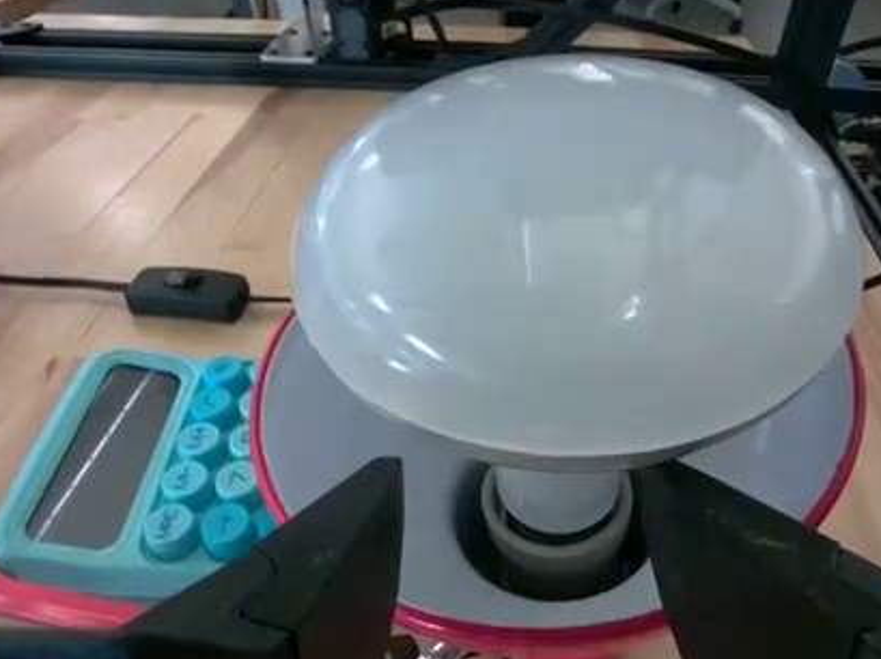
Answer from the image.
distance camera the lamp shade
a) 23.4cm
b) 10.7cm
b) 10.7cm
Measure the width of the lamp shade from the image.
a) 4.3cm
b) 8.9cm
b) 8.9cm
